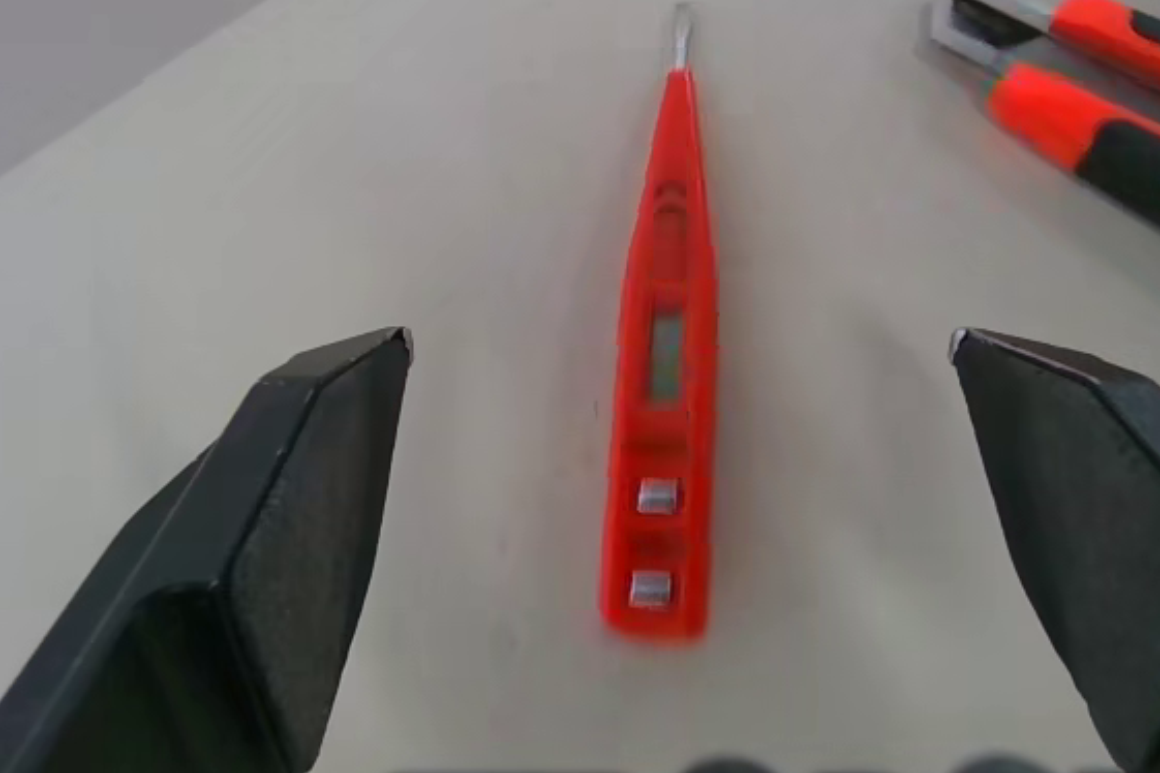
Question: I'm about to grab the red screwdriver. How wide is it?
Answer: About 1.7 centimetres across.

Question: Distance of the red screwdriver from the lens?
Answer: Close to 13.4 centimetres.

